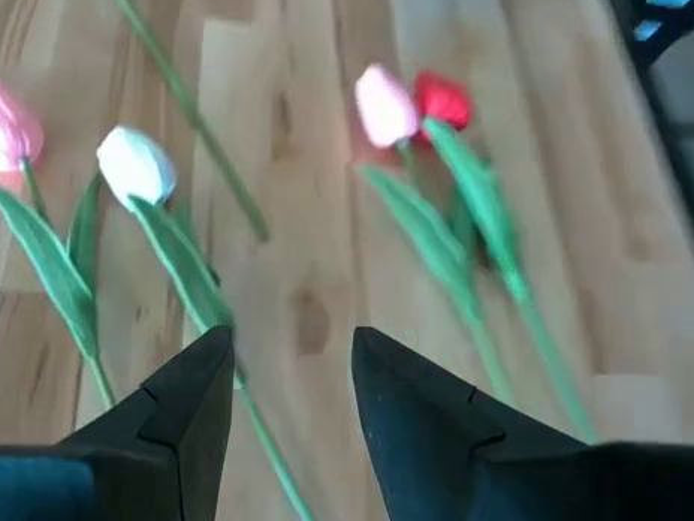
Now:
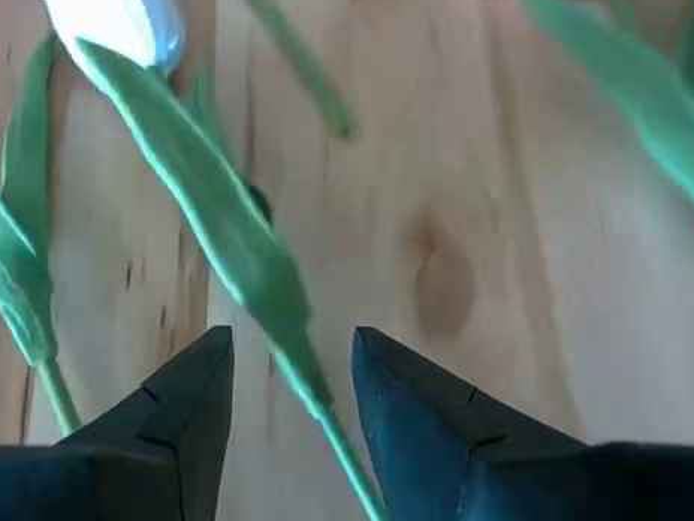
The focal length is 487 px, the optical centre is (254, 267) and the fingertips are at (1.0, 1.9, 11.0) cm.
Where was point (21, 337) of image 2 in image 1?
[82, 343]
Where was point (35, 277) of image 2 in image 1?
[90, 310]
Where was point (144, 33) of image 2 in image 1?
[157, 187]
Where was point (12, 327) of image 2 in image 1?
[77, 337]
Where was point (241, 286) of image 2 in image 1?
[202, 323]
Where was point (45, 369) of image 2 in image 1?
[95, 363]
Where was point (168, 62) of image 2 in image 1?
[166, 197]
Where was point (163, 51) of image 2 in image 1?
[165, 193]
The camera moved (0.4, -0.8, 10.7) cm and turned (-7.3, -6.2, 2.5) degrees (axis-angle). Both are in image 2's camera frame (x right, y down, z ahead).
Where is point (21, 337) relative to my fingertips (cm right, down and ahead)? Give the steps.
Match in image 1: (82, 343)
Lens distortion: small
With the camera's turn undone = (82, 343) rotated by (7.3, 6.2, -2.5) degrees = (143, 285)
Shift in x = 143 - 21 = 122 px
Pixels from centre = 143 - 254 = -111 px
Depth = (focal length * move right - pixels from centre * move ahead) / shift = (487 * 0.4 - (-111) * 10.7) / 122 = (194.8 - (-1187.7)) / 122 = 1382.5 / 122 = 11.3 cm
Right of the camera = (x - centre x) * depth / focal length = (21 - 254) * 11.3 / 487 = -5.4 cm
Down from the camera = (y - centre y) * depth / focal length = (337 - 267) * 11.3 / 487 = 1.6 cm
Offset = (right, down, depth) - fingertips = (-5.4, 1.6, 11.3) - (1.0, 1.9, 11.0) = (-6.4, -0.3, 0.3) cm
Between the fingers? no
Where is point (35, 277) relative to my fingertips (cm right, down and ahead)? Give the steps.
Match in image 1: (90, 310)
Lens distortion: small
With the camera's turn undone = (90, 310) rotated by (7.3, 6.2, -2.5) degrees = (148, 253)
Shift in x = 148 - 35 = 113 px
Pixels from centre = 148 - 254 = -106 px
Depth = (focal length * move right - pixels from centre * move ahead) / shift = (487 * 0.4 - (-106) * 10.7) / 113 = (194.8 - (-1134.2)) / 113 = 1329 / 113 = 11.8 cm
Right of the camera = (x - centre x) * depth / focal length = (35 - 254) * 11.8 / 487 = -5.3 cm
Down from the camera = (y - centre y) * depth / focal length = (277 - 267) * 11.8 / 487 = 0.2 cm
Offset = (right, down, depth) - fingertips = (-5.3, 0.2, 11.8) - (1.0, 1.9, 11.0) = (-6.3, -1.7, 0.8) cm
Between the fingers? no
